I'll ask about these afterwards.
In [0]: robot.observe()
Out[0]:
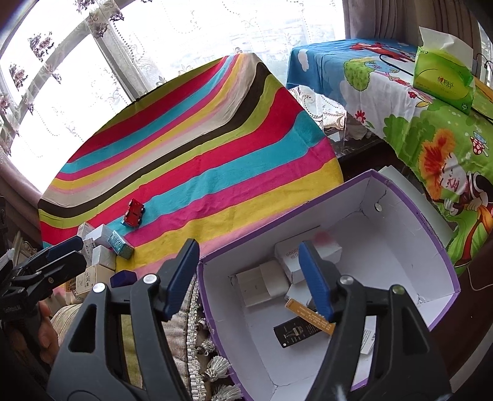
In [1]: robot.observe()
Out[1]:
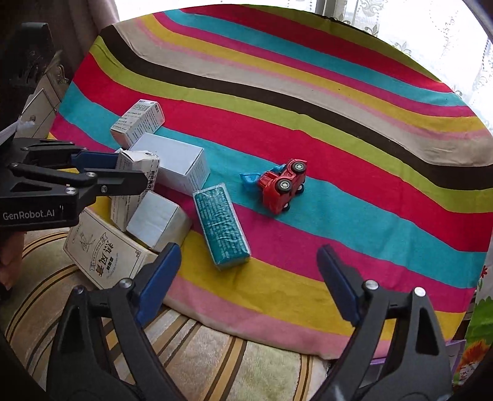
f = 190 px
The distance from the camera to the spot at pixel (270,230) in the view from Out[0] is 25.2 cm.
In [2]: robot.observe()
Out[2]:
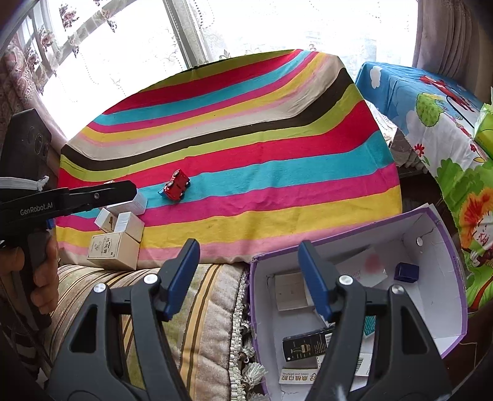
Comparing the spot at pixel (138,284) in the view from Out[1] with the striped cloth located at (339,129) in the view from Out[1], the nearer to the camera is the spot at pixel (138,284) in the view from Out[1].
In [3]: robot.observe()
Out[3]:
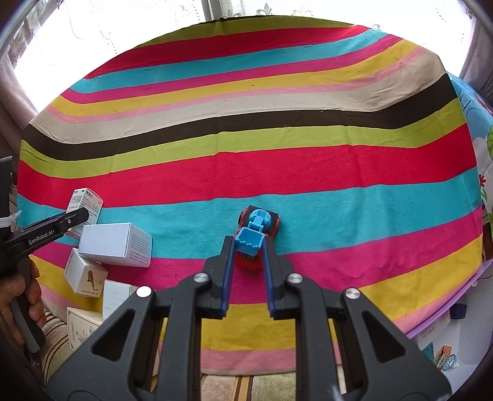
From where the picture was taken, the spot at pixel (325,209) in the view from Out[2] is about 25.9 cm away.
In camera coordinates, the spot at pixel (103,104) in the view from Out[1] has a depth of 25.7 cm.
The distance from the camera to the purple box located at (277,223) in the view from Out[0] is 24.8 cm.
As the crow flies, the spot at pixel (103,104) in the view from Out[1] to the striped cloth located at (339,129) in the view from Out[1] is 42.6 cm.
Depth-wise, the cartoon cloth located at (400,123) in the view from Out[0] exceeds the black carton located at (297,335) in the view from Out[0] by 4.8 cm.
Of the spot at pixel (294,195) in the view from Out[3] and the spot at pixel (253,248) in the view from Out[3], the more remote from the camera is the spot at pixel (294,195) in the view from Out[3].
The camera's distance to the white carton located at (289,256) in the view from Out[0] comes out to 26.1 cm.
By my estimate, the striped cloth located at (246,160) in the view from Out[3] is 22.6 cm from the camera.
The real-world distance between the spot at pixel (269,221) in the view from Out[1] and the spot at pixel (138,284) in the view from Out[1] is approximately 13.3 cm.
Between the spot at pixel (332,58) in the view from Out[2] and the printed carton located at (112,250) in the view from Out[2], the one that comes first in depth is the printed carton located at (112,250) in the view from Out[2].
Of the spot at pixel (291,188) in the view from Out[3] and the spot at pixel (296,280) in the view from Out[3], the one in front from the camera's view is the spot at pixel (296,280) in the view from Out[3].
